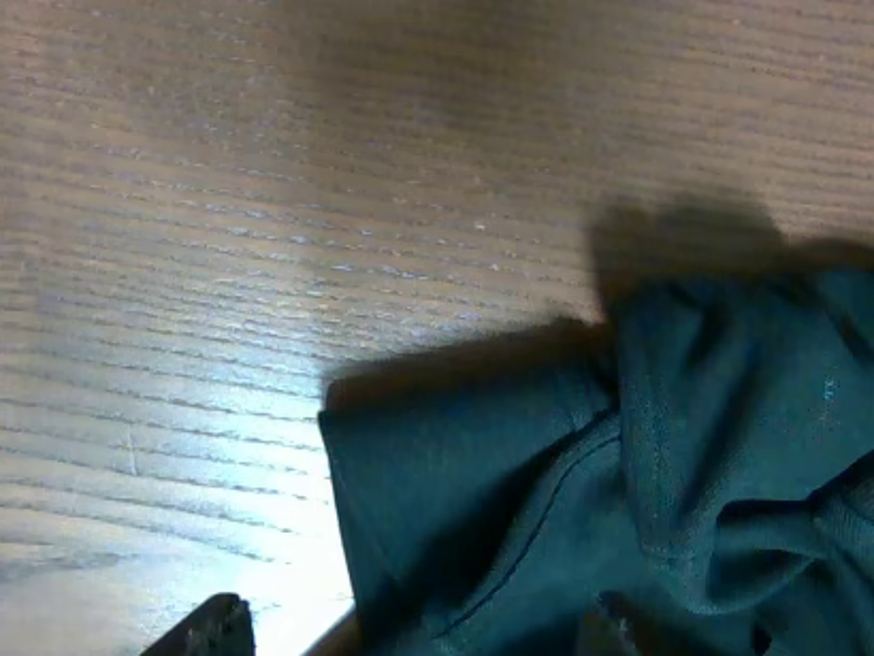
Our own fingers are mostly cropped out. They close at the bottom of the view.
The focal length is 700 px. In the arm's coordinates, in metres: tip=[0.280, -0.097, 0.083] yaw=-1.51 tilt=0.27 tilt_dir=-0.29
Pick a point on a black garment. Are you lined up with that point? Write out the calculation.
Black garment: pixel (804, 471)
Spot straight below the gripper: (386, 449)
Gap right in the picture ≈ 0.097 m
Gap up in the picture ≈ 0.000 m
Picture right, in the arm's axes = (cos(yaw), sin(yaw)) = (cos(-1.51), sin(-1.51)) = (0.061, -0.998)
Picture up, in the arm's axes = (-sin(yaw), cos(yaw)) = (0.998, 0.061)
Move = gap right · picture right + gap up · picture up = 0.097 · (0.061, -0.998) + 0.000 · (0.998, 0.061) = (0.006, -0.097) m
New position = tip + move = (0.280, -0.097) + (0.006, -0.097) = (0.286, -0.194) m
Distance to move = √(0.006² + (-0.097)²) = 0.097 m
Lined up (within 0.02 m)? 0.097 ≥ 0.02, so no
